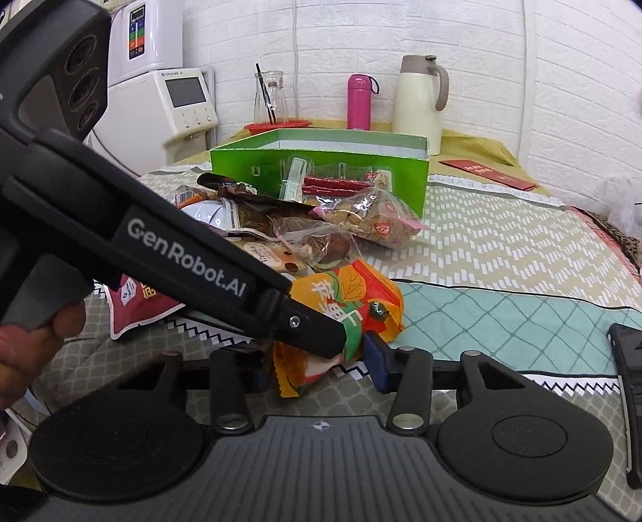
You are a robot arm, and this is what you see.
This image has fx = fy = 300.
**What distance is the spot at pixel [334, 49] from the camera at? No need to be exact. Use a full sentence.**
From the viewpoint of this photo, the spot at pixel [334, 49] is 70 centimeters away.

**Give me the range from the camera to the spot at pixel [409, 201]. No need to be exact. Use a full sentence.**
In this image, the depth of the spot at pixel [409, 201] is roughly 32 centimeters.

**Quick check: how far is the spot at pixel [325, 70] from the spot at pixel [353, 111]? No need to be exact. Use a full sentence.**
The spot at pixel [353, 111] lies at a distance from the spot at pixel [325, 70] of about 17 centimeters.

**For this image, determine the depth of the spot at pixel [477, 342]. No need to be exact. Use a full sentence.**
Relative to the camera, the spot at pixel [477, 342] sits at a depth of 17 centimeters.

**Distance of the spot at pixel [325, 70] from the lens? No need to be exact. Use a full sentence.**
The spot at pixel [325, 70] appears at a camera distance of 74 centimeters.

